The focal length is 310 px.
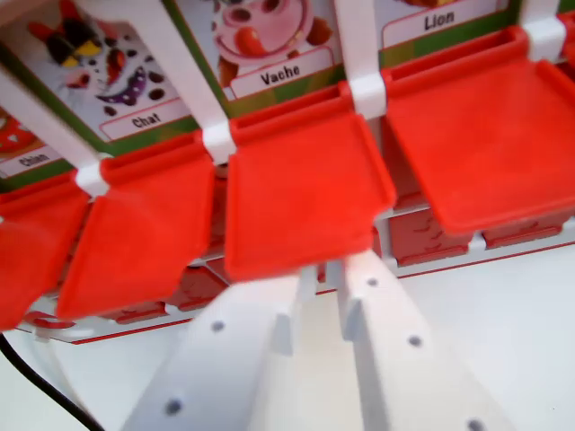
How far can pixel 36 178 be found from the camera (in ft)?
0.25

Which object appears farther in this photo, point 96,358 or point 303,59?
point 96,358

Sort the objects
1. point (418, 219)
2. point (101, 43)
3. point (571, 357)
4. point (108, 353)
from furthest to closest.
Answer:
point (108, 353), point (571, 357), point (418, 219), point (101, 43)

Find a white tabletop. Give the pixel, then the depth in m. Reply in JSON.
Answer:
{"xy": [530, 323], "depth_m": 0.133}

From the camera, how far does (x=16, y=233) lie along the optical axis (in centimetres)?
7.0

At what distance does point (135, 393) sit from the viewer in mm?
168

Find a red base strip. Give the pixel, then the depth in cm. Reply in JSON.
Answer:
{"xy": [431, 242], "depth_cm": 9.6}

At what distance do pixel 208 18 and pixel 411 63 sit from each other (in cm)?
3.9

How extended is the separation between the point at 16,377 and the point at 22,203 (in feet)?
0.57

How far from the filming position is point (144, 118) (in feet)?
0.22

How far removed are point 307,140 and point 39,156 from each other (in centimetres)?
6.3

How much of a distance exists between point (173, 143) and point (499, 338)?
0.499 ft

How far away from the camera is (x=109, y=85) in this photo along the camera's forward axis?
0.06m

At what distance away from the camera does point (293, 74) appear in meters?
0.06

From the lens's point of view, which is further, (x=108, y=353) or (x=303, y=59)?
(x=108, y=353)

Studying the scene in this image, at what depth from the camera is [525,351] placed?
13.3 centimetres

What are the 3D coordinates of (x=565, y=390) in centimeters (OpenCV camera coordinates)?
(12.0, 8.1, 13.1)

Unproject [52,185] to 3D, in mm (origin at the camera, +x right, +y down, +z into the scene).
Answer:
(-56, -4, 74)

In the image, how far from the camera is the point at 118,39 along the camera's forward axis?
0.06 m

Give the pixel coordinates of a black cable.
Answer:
(36, 377)
